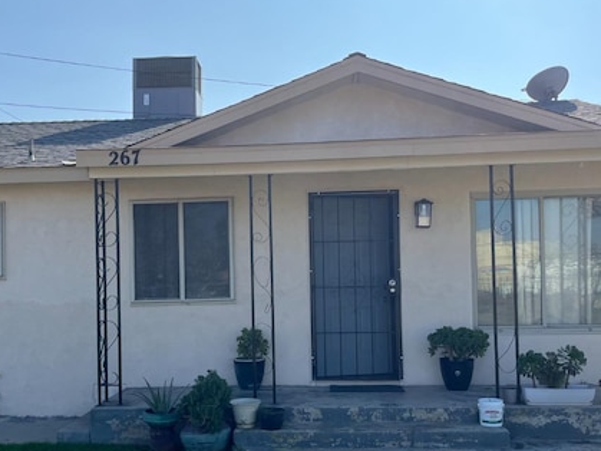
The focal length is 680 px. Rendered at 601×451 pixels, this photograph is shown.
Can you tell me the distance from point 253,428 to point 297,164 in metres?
2.55

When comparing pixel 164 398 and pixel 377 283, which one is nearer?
pixel 164 398

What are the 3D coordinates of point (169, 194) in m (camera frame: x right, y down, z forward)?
(-1.51, -0.36, 7.79)

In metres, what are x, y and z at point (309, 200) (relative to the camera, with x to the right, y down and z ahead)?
(0.09, -0.28, 7.74)

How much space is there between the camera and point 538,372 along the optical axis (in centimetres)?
661

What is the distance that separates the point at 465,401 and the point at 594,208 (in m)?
2.73

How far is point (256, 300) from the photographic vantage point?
7.64 metres

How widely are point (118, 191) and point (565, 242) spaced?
16.2 feet

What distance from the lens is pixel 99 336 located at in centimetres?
708

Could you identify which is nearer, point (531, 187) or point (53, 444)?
point (53, 444)

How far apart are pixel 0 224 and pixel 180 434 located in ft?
11.6

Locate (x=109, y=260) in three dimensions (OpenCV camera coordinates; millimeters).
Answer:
(-2233, 410, 7786)

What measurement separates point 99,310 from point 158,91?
487 centimetres

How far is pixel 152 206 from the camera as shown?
25.7 feet

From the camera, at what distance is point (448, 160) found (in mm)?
6575

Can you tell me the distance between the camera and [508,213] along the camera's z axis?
765cm

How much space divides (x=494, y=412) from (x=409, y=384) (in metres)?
1.49

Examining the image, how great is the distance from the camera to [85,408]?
7.66m

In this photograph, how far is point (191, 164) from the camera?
6.65 m

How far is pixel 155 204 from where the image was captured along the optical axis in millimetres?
7838
